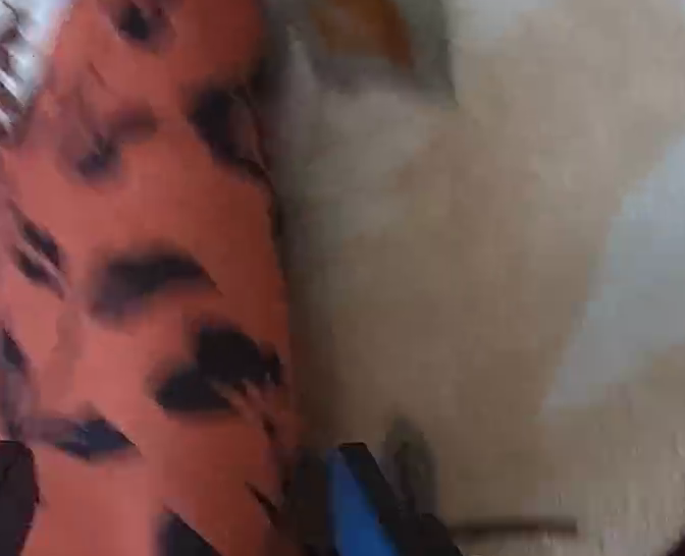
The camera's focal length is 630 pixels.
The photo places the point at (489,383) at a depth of 14.5 cm.
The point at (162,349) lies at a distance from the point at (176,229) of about 2.9 cm.
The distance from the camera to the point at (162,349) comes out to 13.3 cm.
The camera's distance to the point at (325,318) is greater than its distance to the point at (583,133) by 2.5 cm.
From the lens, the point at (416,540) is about 9.0 cm away.
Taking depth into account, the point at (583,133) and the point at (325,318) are 8.4 cm apart.
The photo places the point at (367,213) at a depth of 17.4 cm.
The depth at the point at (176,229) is 14.3 cm.
